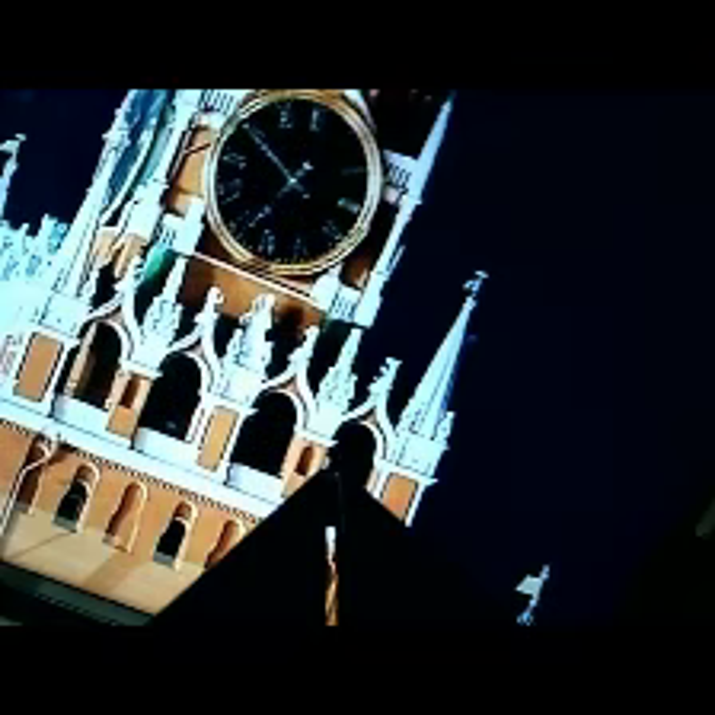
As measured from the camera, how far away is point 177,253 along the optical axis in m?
0.461

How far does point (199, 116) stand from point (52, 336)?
6.54 inches

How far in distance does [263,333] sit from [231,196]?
8.7cm

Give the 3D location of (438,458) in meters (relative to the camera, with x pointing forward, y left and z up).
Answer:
(0.472, -0.083, -0.039)

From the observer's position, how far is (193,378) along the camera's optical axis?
468mm

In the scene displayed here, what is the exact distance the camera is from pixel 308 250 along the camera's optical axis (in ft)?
1.498

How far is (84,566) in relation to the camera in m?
0.476

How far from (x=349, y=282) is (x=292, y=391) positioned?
0.078 meters

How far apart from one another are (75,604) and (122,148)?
292mm

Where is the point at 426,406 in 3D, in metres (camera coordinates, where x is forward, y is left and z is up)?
(0.470, -0.074, -0.006)

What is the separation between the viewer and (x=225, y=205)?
0.453 meters

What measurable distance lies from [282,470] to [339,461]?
3.8 centimetres

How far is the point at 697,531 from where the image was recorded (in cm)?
47.9

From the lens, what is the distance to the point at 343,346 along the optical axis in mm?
466

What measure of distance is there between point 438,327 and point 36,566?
30.2 cm

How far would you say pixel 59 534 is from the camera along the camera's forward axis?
1.557ft

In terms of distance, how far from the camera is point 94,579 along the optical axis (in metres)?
0.477

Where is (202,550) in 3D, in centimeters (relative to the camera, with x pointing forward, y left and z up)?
(47.6, 7.0, -10.0)
